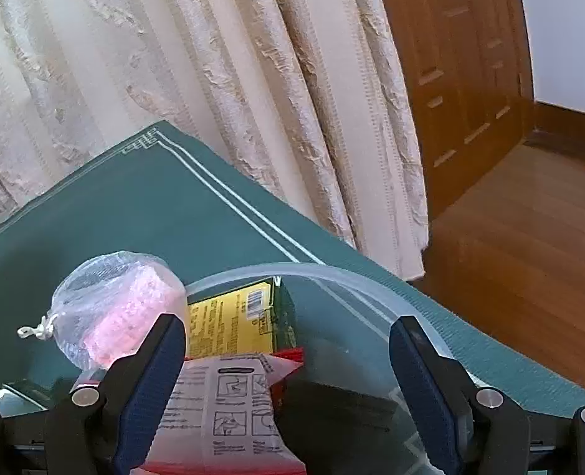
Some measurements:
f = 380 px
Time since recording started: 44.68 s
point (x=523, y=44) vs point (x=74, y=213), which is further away point (x=523, y=44)
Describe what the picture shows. Two black gripper fingers are over a clear round container of colourful packaged items on a dark green table, with a beige curtain and a brown wooden panel behind.
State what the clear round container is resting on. The clear round container is on a dark green table with a pale stripe near its edge.
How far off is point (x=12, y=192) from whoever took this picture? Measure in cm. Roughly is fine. 58
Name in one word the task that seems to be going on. Grasping
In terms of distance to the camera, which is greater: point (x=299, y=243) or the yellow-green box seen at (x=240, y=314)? point (x=299, y=243)
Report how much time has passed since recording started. 44.68 s have passed since recording started.
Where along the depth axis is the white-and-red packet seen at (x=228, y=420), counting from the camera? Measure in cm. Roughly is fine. 13
